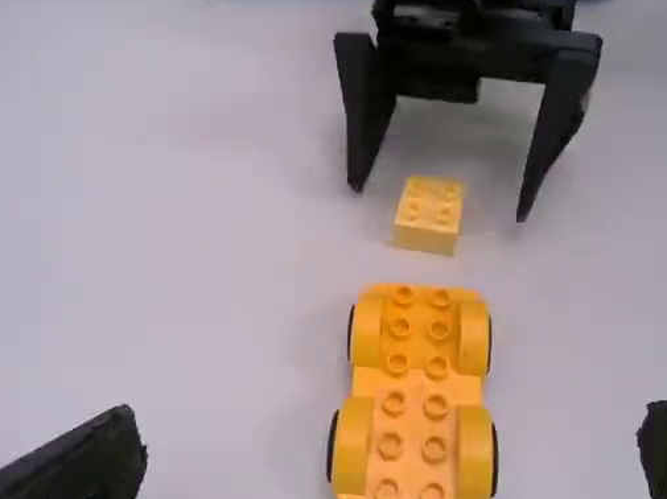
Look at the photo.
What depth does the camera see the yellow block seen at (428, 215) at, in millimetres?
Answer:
261 mm, roughly.
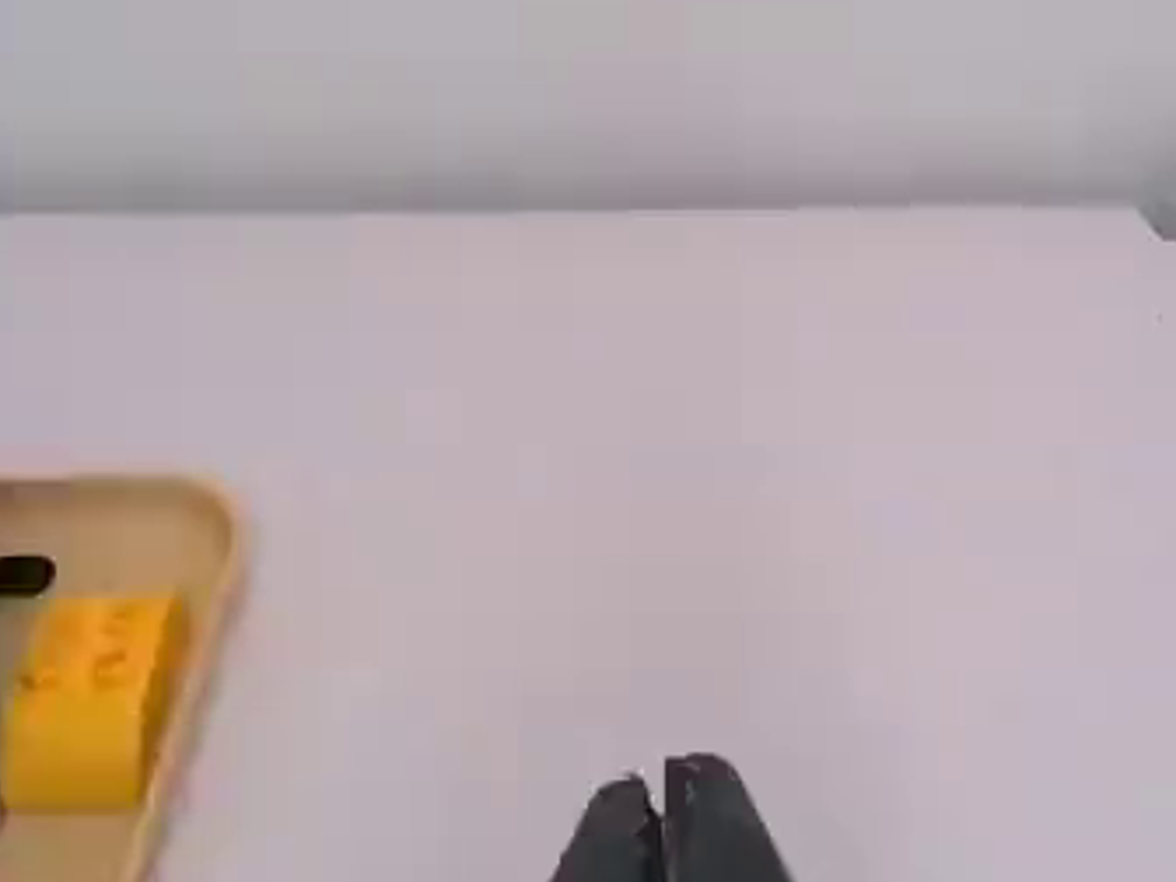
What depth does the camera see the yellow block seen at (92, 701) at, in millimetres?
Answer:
315 mm, roughly.
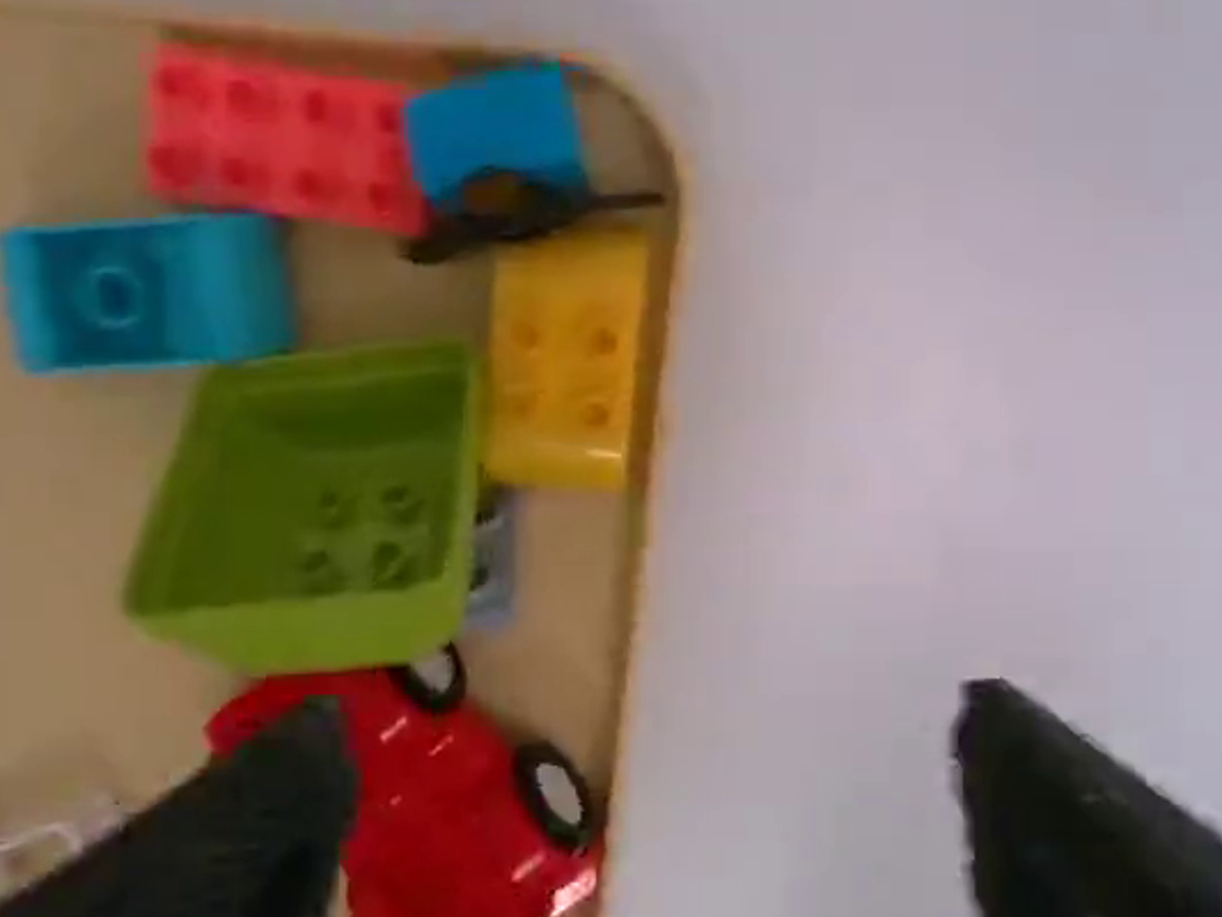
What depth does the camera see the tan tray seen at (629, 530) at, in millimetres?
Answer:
218 mm, roughly.
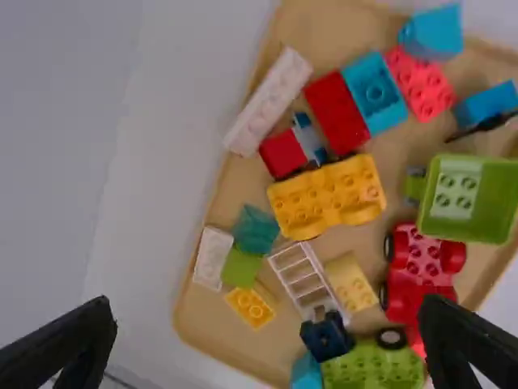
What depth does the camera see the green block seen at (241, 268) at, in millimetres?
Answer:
311 mm, roughly.
